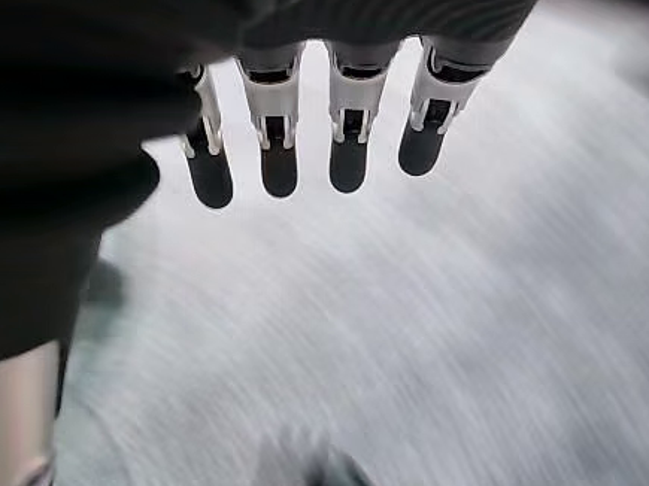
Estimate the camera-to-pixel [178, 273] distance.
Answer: 691 millimeters
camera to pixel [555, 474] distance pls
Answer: 580 millimeters
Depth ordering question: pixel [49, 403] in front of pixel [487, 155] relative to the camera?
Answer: yes
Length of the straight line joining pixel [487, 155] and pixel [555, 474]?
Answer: 496 millimeters
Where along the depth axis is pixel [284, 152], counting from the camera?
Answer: 179 millimeters
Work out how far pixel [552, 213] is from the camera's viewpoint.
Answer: 773 millimeters
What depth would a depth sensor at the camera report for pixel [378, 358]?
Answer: 641 millimeters
